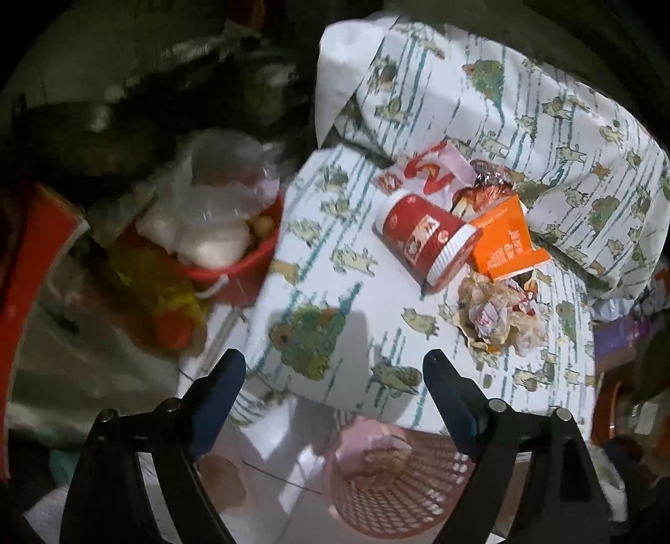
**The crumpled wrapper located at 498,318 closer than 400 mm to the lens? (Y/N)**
Y.

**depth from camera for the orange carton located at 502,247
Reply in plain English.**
The orange carton located at 502,247 sits about 278 mm away.

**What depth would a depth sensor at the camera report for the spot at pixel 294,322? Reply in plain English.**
Roughly 244 mm.

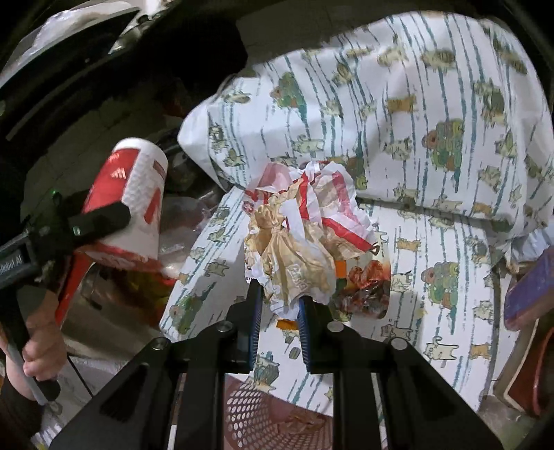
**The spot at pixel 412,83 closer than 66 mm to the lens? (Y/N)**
N.

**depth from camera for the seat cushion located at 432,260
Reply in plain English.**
The seat cushion located at 432,260 sits about 257 mm away.

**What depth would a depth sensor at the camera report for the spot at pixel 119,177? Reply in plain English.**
Roughly 126 mm.

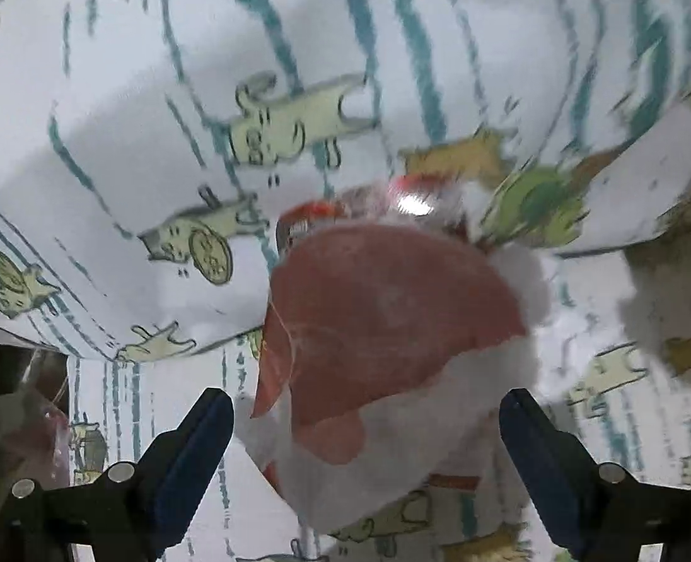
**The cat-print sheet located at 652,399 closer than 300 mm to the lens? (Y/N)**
Y.

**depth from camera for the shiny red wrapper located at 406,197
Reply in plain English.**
The shiny red wrapper located at 406,197 sits about 123 mm away.

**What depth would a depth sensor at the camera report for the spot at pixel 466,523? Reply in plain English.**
Roughly 148 mm.

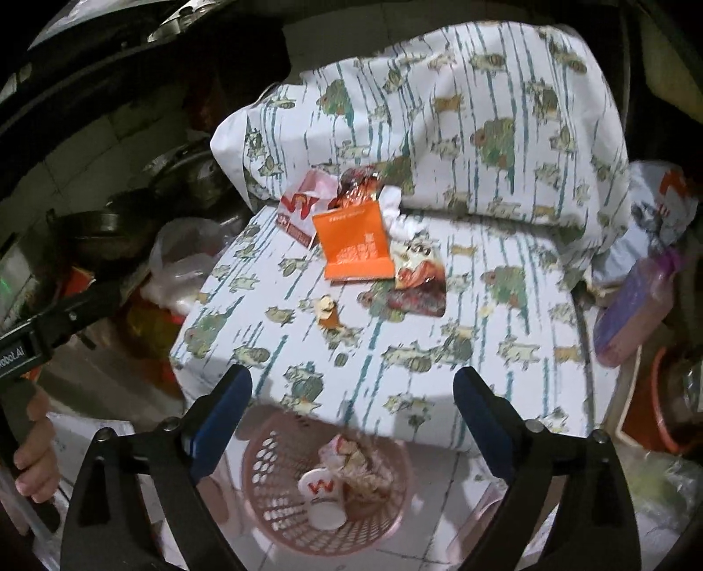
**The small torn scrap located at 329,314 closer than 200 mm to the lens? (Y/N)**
N.

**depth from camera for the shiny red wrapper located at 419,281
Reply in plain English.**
The shiny red wrapper located at 419,281 sits about 329 mm away.

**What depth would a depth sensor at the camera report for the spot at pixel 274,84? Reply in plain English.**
Roughly 429 mm.

